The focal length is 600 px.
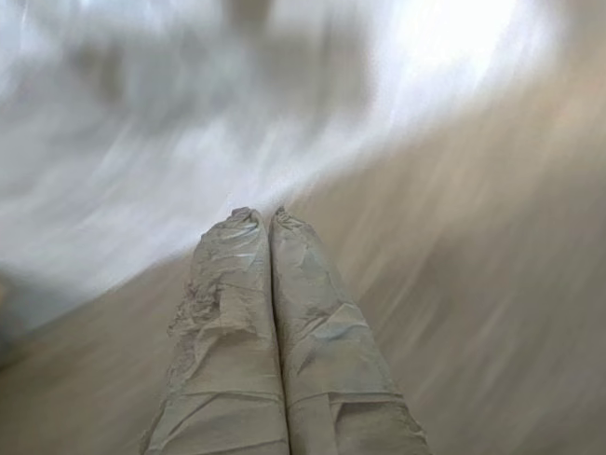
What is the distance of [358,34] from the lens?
2.214 ft

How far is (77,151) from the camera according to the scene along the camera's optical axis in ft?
2.429

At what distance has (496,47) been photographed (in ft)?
2.245

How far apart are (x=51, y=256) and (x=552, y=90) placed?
62.7 cm

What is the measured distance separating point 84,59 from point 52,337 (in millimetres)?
374

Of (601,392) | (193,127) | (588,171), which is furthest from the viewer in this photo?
(193,127)

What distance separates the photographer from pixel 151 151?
74.3 cm

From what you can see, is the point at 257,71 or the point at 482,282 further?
the point at 257,71

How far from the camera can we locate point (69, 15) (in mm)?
658

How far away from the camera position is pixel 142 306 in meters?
0.741

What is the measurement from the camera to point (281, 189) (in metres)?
0.772

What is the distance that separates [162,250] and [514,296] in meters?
0.499

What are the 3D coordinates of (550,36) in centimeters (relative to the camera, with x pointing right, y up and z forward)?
(25.2, 19.6, 68.0)

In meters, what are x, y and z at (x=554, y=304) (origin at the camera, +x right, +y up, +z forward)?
(0.176, -0.056, 0.453)

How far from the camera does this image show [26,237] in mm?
765

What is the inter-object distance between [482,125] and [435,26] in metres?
0.115

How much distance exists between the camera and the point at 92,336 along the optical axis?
0.740 metres

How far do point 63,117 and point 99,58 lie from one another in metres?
0.090

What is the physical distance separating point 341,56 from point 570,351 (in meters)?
0.402

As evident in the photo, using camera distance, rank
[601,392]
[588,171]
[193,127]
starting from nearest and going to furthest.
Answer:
[601,392] → [588,171] → [193,127]

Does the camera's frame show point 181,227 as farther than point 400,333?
Yes

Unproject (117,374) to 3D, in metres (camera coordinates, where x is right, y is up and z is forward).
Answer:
(-0.206, -0.164, 0.640)

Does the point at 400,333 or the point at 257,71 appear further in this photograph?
the point at 257,71
